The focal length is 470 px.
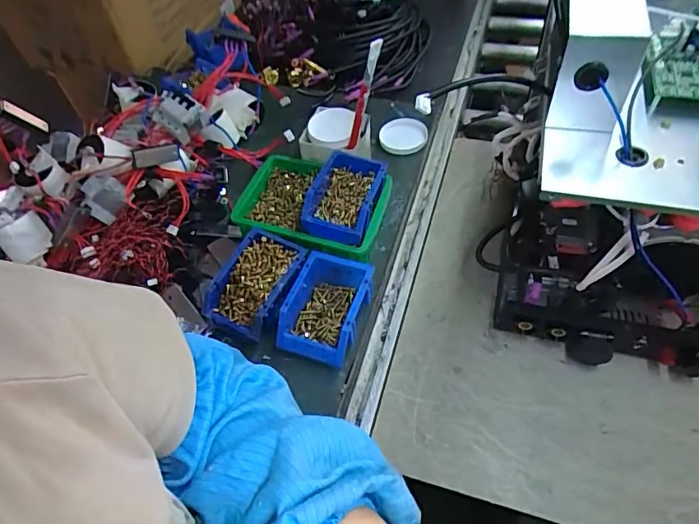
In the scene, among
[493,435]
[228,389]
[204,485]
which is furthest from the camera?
[493,435]

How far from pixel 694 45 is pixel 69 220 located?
3.158 feet

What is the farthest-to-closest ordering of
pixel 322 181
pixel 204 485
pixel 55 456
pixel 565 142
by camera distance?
pixel 322 181, pixel 565 142, pixel 204 485, pixel 55 456

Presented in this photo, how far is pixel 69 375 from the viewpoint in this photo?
198 millimetres

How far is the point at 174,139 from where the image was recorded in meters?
0.875

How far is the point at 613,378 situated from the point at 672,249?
20.2 centimetres

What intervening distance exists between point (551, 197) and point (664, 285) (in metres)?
0.367

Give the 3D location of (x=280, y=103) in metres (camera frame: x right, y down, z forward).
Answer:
(-0.154, -0.356, 1.058)

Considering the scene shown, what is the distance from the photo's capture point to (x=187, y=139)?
873 millimetres

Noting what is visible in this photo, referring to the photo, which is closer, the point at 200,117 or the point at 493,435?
the point at 493,435

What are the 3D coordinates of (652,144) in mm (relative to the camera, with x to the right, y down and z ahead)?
(327, -127, 507)

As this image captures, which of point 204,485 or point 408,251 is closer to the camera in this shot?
point 204,485

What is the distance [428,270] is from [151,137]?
22.83 inches

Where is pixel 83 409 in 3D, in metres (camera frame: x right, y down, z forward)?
(-0.115, 0.064, 0.203)

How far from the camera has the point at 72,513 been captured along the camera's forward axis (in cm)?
18.6

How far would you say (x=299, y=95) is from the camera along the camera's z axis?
110.0 cm

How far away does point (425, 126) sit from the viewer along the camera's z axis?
105.6 cm

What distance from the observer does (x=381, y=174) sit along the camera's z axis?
2.741 feet

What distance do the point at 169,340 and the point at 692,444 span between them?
2.253 feet

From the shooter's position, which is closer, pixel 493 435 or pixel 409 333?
pixel 493 435

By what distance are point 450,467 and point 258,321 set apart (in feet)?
1.101

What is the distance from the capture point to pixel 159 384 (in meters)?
0.282

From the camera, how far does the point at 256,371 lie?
34.4cm
